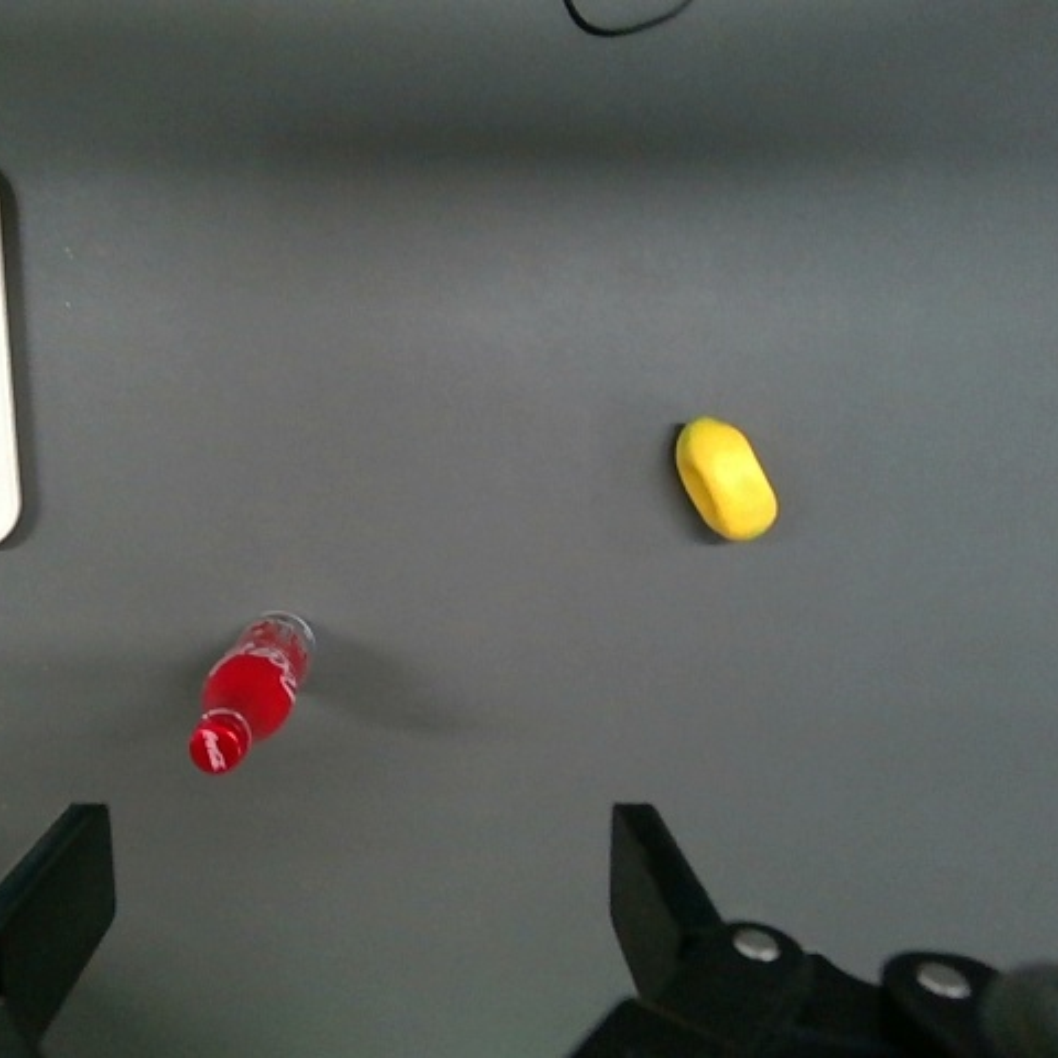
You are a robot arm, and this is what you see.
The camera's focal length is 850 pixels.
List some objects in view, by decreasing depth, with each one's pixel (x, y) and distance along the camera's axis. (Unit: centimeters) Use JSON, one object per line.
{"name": "yellow toy lemon", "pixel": [721, 472], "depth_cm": 53.7}
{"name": "red soda bottle", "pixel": [250, 693], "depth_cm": 46.9}

